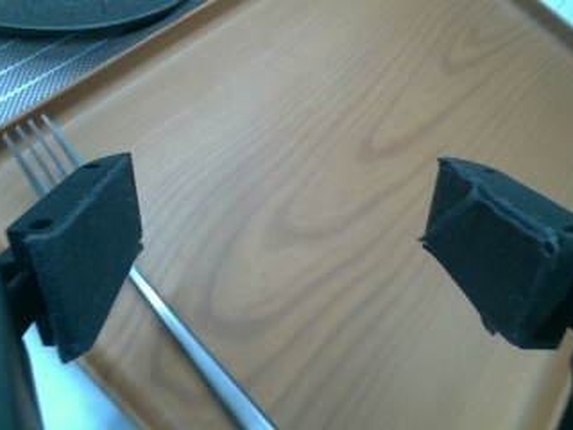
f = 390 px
- the slim silver metal fork at <156, 300> z distance from camera: 15.9 centimetres.
- camera proximity the spot at <40, 212> vs the spot at <136, 396>: The spot at <40, 212>.
- the spot at <255, 49> distance to camera: 22.3 centimetres.
